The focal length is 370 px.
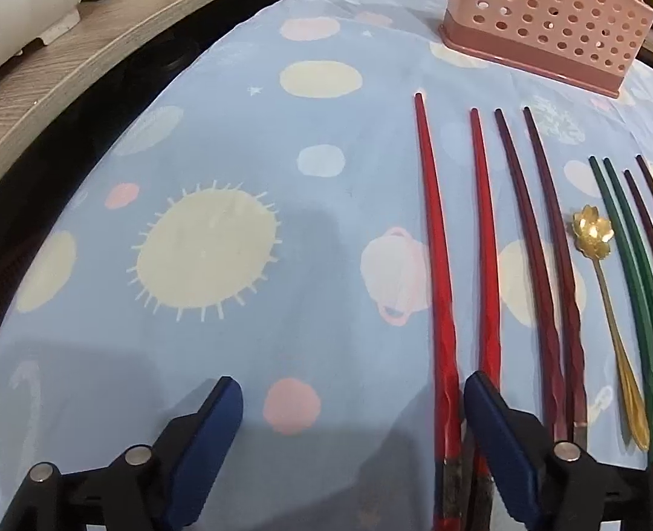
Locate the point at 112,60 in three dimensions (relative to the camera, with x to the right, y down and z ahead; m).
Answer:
(-0.154, -0.146, 0.203)

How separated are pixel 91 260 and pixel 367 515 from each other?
15.6cm

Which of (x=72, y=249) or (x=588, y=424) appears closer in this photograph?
(x=588, y=424)

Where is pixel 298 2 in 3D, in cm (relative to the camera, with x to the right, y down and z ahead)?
(-3.3, -26.8, 31.1)

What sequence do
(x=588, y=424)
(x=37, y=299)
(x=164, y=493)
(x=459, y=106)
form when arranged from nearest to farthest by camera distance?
1. (x=164, y=493)
2. (x=588, y=424)
3. (x=37, y=299)
4. (x=459, y=106)

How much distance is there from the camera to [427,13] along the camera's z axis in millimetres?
300

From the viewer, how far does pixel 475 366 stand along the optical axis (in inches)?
4.83

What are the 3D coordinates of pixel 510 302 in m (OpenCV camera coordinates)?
(0.074, 0.015, 0.136)

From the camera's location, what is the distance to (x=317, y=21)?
0.270 meters

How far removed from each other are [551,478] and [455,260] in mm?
100

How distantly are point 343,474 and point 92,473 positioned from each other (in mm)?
75

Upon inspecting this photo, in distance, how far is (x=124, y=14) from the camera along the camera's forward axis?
0.798 feet

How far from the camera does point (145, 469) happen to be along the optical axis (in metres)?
0.065

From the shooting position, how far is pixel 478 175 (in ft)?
0.564

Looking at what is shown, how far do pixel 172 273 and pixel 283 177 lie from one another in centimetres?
6.8

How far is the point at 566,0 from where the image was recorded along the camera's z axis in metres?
0.188

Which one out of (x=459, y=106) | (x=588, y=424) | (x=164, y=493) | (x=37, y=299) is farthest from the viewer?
(x=459, y=106)

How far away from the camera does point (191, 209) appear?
16.2 cm

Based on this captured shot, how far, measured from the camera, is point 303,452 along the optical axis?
109 mm

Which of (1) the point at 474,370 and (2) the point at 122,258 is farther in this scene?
(2) the point at 122,258

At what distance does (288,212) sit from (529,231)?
110mm

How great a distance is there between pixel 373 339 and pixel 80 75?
24.1 centimetres
